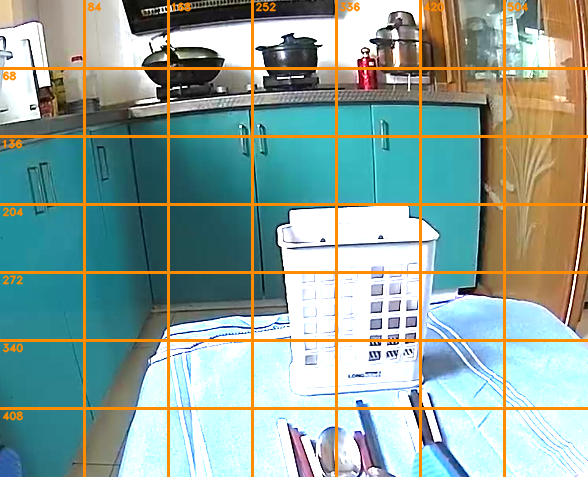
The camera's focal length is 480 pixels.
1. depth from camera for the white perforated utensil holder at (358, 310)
about 0.45 meters
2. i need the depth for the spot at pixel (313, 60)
about 1.82 meters
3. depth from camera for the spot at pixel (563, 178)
about 1.22 meters
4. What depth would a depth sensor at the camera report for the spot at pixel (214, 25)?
about 1.98 meters
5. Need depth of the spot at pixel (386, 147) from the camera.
about 1.69 meters
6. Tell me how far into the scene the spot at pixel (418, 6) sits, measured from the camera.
about 2.07 meters
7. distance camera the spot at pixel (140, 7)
about 1.85 meters
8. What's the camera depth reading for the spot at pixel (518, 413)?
about 0.42 meters
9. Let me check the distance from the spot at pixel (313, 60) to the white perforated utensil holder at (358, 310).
about 1.57 meters
